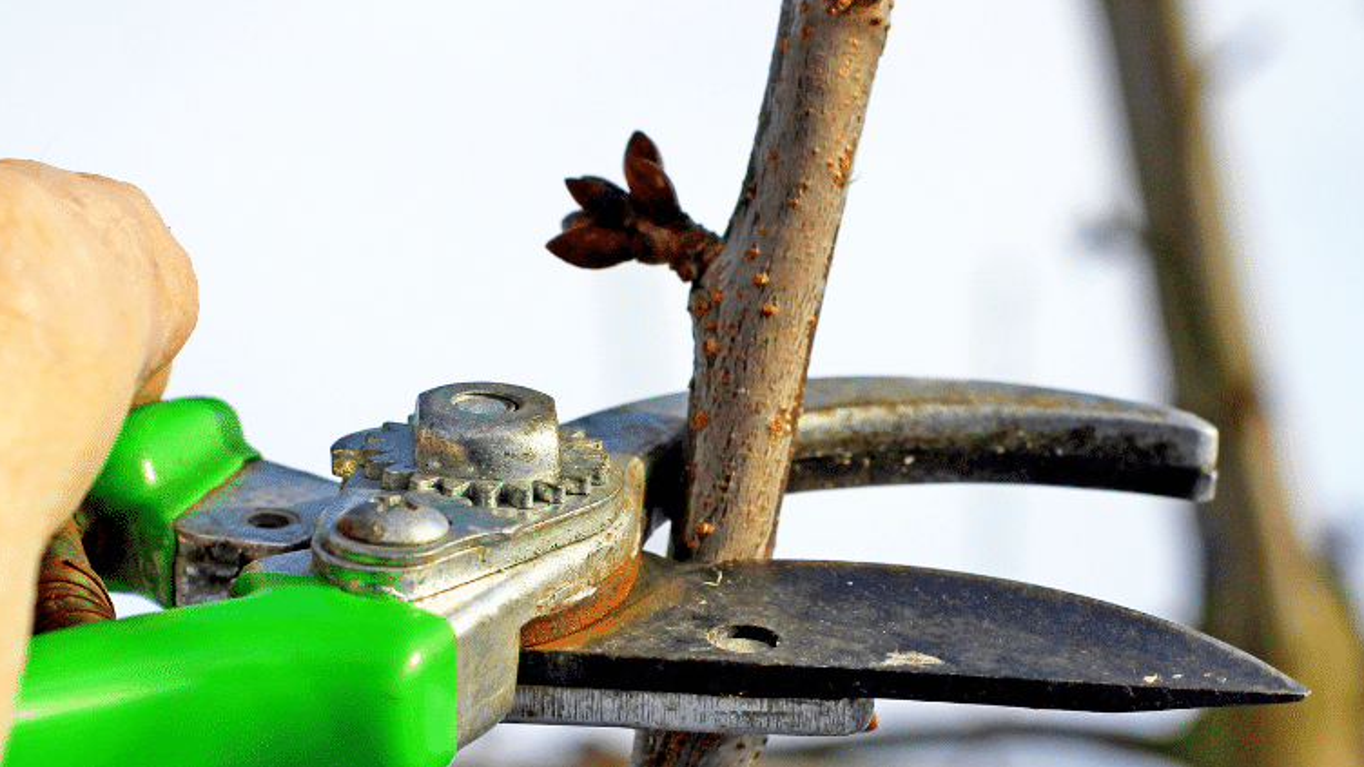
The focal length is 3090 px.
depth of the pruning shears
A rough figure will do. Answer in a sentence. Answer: From the viewpoint of this photo, the pruning shears are 244 mm away.
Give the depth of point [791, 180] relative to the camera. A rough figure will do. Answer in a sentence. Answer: Seen from the camera, point [791, 180] lies at a depth of 251 mm.
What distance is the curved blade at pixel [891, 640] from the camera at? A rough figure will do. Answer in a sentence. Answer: The estimated depth of the curved blade at pixel [891, 640] from the camera is 243 mm.
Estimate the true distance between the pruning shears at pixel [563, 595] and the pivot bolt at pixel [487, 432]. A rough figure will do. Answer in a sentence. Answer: The direct distance between the pruning shears at pixel [563, 595] and the pivot bolt at pixel [487, 432] works out to 16 mm.
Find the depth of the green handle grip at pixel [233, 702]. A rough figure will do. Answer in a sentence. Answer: The camera depth at the green handle grip at pixel [233, 702] is 224 mm.
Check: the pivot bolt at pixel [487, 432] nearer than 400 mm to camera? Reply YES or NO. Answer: YES
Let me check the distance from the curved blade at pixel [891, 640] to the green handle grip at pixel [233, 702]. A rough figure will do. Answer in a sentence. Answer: As the crow flies, the curved blade at pixel [891, 640] to the green handle grip at pixel [233, 702] is 53 mm.
